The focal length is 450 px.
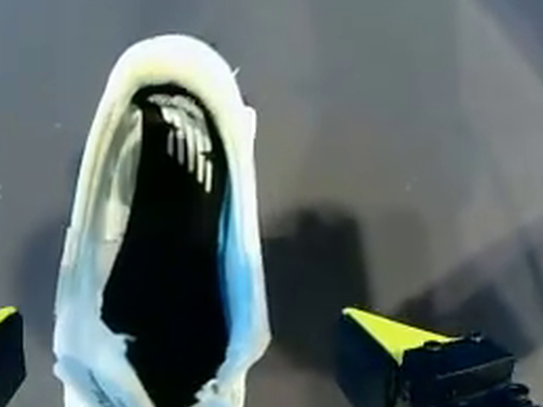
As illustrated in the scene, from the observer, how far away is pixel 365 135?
0.956ft

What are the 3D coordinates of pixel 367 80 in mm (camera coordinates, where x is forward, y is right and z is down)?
(291, 68, -81)

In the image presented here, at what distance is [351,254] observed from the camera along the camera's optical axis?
0.29 metres

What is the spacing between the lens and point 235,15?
27.2 cm

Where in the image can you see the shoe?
(166, 265)

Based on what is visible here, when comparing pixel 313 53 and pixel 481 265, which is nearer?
pixel 313 53

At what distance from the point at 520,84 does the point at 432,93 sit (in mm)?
97

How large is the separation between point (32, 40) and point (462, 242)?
0.33 metres

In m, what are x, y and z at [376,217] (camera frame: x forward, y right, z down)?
(0.294, 0.071, 0.010)

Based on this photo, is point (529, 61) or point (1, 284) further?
point (529, 61)

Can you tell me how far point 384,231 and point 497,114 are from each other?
13.6 cm

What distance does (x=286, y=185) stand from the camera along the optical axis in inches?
11.05

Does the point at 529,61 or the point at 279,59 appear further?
the point at 529,61

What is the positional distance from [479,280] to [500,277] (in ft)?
0.07

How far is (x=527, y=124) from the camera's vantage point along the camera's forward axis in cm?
32.2

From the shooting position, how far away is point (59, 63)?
250 millimetres

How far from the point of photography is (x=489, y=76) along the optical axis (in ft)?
1.03

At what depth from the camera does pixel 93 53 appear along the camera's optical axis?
0.834 ft
